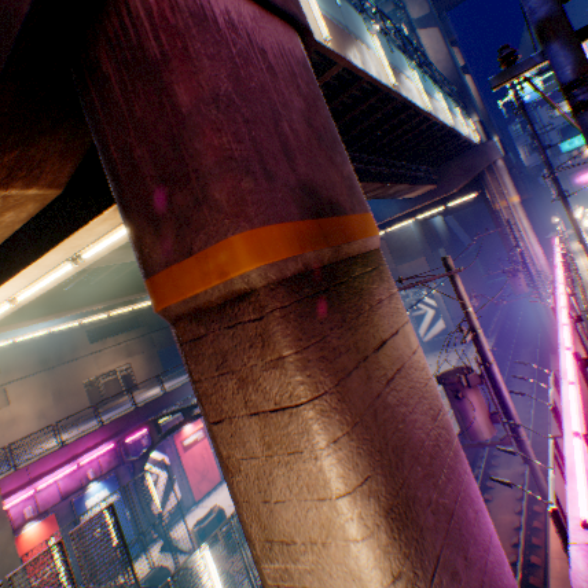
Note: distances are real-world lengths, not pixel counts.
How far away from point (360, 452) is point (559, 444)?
2117 cm

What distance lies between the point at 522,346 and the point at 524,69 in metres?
42.2

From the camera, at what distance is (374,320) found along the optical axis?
5.12 m

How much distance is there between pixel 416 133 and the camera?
21901 mm

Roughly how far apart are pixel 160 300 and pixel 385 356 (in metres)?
2.53

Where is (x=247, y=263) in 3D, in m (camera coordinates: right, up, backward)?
(-0.40, 0.27, -3.65)

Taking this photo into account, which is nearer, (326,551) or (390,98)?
(326,551)

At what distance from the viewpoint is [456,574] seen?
4.77 meters

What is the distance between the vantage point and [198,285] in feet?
12.8

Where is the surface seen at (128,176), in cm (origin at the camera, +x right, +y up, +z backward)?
(-162, 115, -407)

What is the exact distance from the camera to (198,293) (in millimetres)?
3933

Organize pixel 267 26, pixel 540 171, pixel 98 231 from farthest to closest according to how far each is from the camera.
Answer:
1. pixel 540 171
2. pixel 98 231
3. pixel 267 26

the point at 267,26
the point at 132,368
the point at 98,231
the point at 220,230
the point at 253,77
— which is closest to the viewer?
the point at 220,230

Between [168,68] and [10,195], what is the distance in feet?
10.8

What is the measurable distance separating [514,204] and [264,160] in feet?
103

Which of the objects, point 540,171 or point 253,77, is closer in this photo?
point 253,77

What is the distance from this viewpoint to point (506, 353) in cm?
4084

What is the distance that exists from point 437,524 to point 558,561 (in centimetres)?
1337

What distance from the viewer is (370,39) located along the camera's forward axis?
13.6m

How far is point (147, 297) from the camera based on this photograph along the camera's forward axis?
117 feet

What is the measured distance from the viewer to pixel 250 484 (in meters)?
4.21

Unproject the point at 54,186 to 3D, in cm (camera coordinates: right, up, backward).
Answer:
(-337, 151, -578)

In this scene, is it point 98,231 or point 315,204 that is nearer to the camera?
point 315,204
